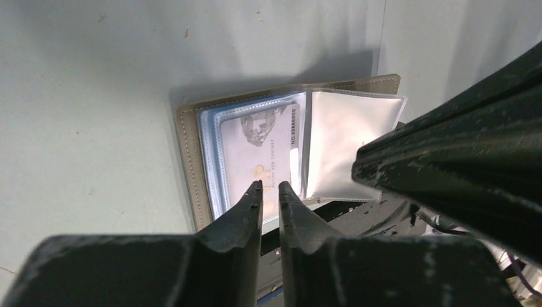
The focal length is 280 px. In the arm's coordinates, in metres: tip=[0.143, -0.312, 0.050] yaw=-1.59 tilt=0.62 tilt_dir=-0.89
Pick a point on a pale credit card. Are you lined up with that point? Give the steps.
Pale credit card: pixel (260, 134)
Going straight down, the gripper lands at: (246, 164)
Error right in the picture ≈ 0.010 m
Error up in the picture ≈ 0.018 m
Picture right, in the arm's axes = (cos(yaw), sin(yaw)) = (cos(-1.59), sin(-1.59)) = (-0.019, -1.000)
Picture up, in the arm's axes = (-sin(yaw), cos(yaw)) = (1.000, -0.019)
Move = error right × picture right + error up × picture up = 0.010 × (-0.019, -1.000) + 0.018 × (1.000, -0.019) = (0.018, -0.010) m
Goal = tip + move = (0.143, -0.312) + (0.018, -0.010) = (0.161, -0.322) m
Length of the move = √(0.018² + (-0.010)²) = 0.021 m
Lined up (within 0.02 m)? 0.021 ≥ 0.02, so no
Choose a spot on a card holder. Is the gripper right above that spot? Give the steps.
Card holder: pixel (383, 84)
Going straight down, the gripper lands at: (246, 164)
Error right in the picture ≈ 0.117 m
Error up in the picture ≈ 0.034 m
Picture right, in the arm's axes = (cos(yaw), sin(yaw)) = (cos(-1.59), sin(-1.59)) = (-0.019, -1.000)
Picture up, in the arm's axes = (-sin(yaw), cos(yaw)) = (1.000, -0.019)
Move = error right × picture right + error up × picture up = 0.117 × (-0.019, -1.000) + 0.034 × (1.000, -0.019) = (0.032, -0.118) m
Goal = tip + move = (0.143, -0.312) + (0.032, -0.118) = (0.175, -0.430) m
Length of the move = √(0.032² + (-0.118)²) = 0.122 m
Lined up (within 0.02 m)? 0.122 ≥ 0.02, so no
